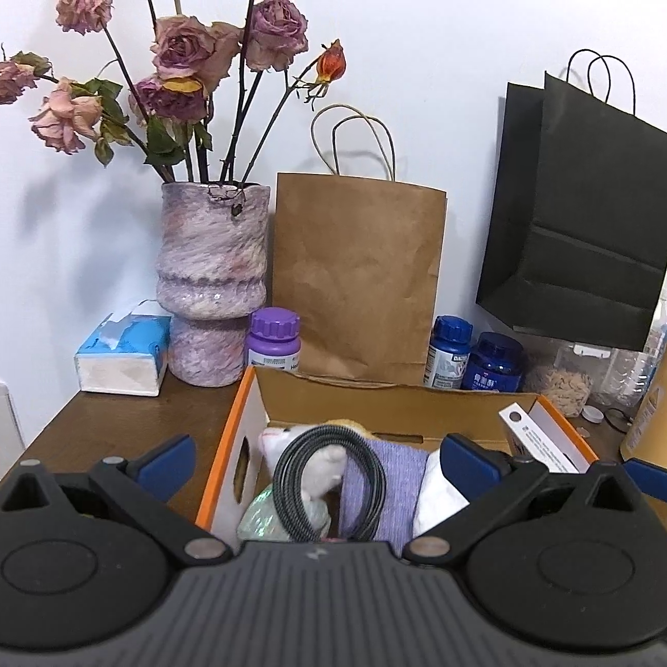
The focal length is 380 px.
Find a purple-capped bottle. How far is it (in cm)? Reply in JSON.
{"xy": [274, 344], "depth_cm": 40.9}
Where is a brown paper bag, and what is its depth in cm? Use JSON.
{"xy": [356, 246], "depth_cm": 42.0}
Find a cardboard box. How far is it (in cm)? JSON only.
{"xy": [411, 415], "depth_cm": 38.7}
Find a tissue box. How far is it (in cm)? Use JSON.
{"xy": [129, 362], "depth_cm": 38.7}
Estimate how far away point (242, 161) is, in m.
0.445
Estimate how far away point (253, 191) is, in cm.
37.1
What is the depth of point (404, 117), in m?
0.421
